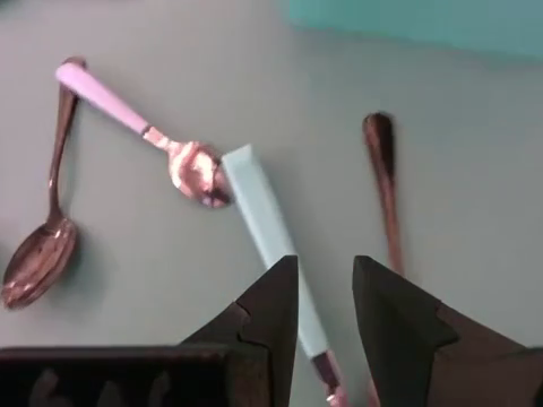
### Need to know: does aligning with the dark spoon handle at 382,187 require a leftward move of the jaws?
No.

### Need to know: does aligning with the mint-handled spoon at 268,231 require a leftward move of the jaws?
Yes.

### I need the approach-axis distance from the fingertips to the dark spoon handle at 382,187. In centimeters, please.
Approximately 7.9 cm.

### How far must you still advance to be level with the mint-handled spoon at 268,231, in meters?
Approximately 0.066 m.

